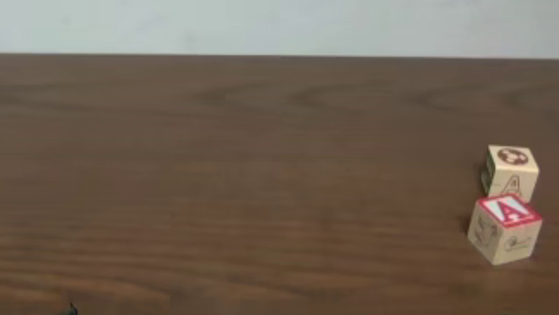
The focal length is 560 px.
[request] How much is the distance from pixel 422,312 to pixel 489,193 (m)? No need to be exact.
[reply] Roughly 0.11 metres.
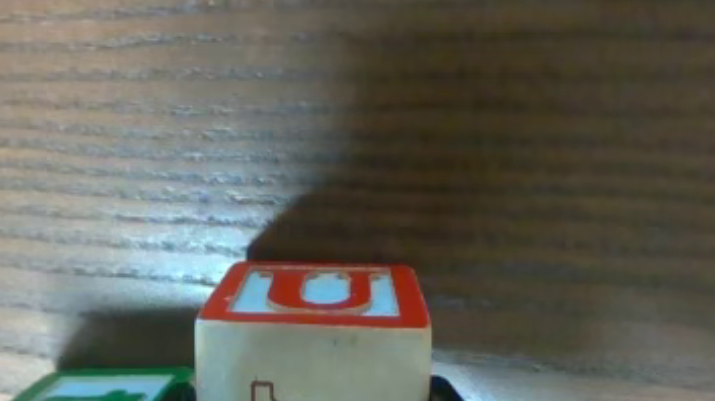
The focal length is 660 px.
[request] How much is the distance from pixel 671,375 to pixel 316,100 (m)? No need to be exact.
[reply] Roughly 0.07 metres.
